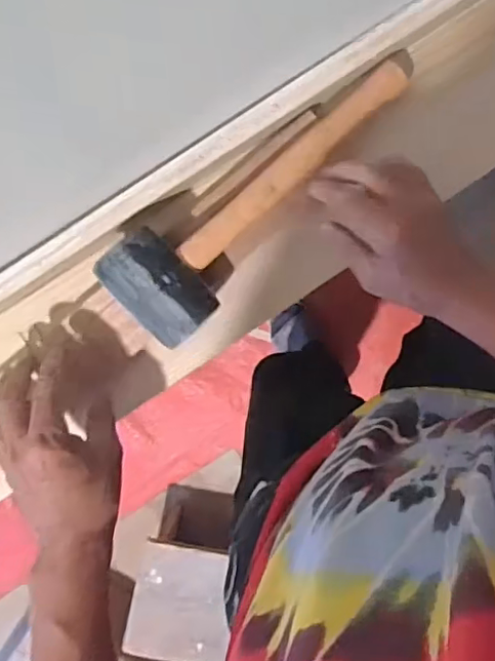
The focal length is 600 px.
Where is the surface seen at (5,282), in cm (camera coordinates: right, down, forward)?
(-19.7, -4.4, 54.2)

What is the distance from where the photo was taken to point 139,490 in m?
1.547

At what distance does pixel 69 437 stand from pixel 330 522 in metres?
0.224

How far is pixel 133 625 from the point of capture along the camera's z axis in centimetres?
136.6

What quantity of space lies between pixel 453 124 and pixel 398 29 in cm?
18.6

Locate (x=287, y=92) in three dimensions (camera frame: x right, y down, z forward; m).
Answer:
(0.035, -0.200, 0.485)

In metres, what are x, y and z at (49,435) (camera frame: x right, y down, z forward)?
(-0.142, 0.075, 0.489)

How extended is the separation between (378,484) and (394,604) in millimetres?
105

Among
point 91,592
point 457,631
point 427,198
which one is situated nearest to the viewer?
point 457,631

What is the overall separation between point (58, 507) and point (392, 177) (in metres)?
0.347

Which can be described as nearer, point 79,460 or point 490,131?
point 79,460

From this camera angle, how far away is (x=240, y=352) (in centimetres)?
148.0

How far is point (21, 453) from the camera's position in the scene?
0.496m

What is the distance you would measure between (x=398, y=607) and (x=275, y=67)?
542mm

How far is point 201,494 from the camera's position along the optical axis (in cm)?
149.7

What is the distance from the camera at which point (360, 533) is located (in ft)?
1.179

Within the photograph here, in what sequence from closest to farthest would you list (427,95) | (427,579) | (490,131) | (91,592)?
(427,579) → (91,592) → (427,95) → (490,131)

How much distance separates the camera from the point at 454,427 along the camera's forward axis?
17.96 inches

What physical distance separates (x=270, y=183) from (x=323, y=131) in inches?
2.65

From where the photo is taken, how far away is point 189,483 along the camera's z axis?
4.930 ft

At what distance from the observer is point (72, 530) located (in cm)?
48.7

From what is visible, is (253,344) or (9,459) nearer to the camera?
(9,459)
